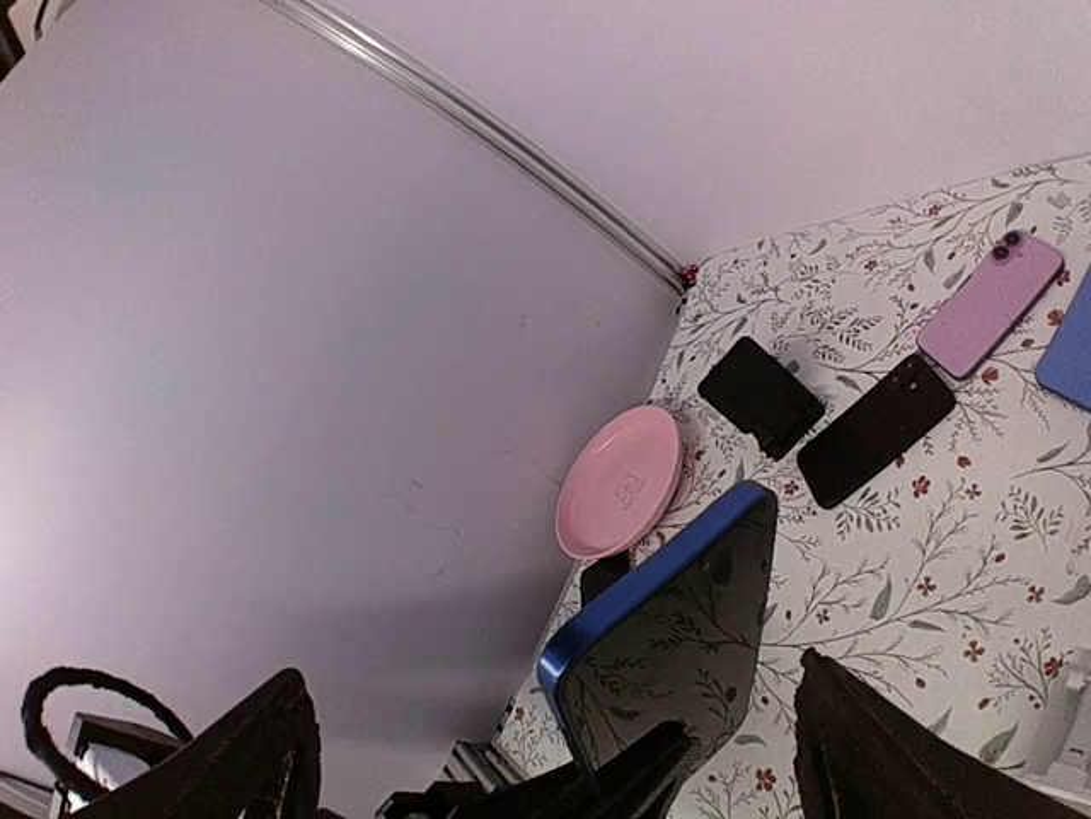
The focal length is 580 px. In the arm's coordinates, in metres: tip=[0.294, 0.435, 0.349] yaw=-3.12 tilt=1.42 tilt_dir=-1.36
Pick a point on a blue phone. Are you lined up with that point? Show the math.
Blue phone: pixel (660, 649)
Going straight down, the gripper lands at: (1002, 764)
Error right in the image ≈ -0.002 m
Error up in the image ≈ 0.021 m
Image right, in the arm's axes = (cos(yaw), sin(yaw)) = (cos(-3.12), sin(-3.12)) = (-1.000, -0.022)
Image up, in the arm's axes = (-sin(yaw), cos(yaw)) = (0.022, -1.000)
Move = error right × image right + error up × image up = -0.002 × (-1.000, -0.022) + 0.021 × (0.022, -1.000) = (0.002, -0.021) m
Goal = tip + move = (0.294, 0.435) + (0.002, -0.021) = (0.296, 0.414) m
Distance to move = √(0.002² + (-0.021)²) = 0.021 m
Lined up (within 0.02 m)? 0.021 ≥ 0.02, so no
